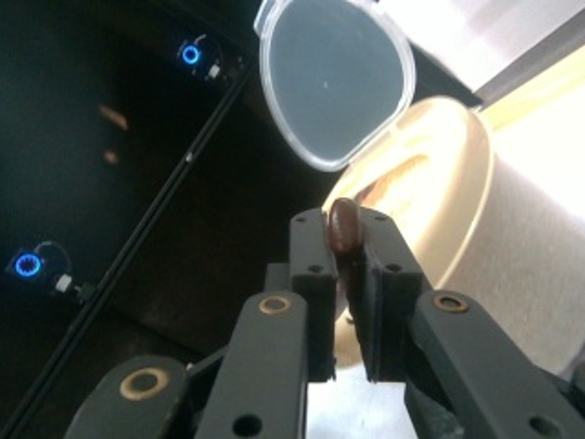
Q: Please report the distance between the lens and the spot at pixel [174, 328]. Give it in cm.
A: 128.1 centimeters
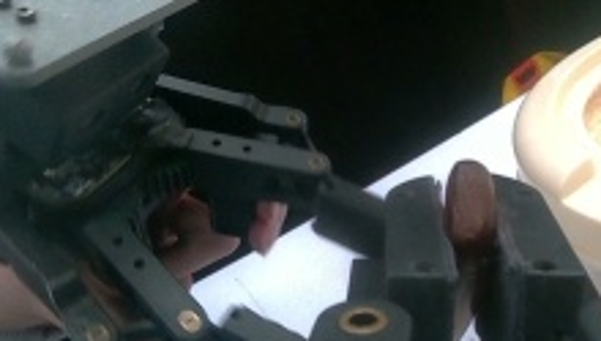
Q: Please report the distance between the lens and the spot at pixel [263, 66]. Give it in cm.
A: 127.6 centimeters
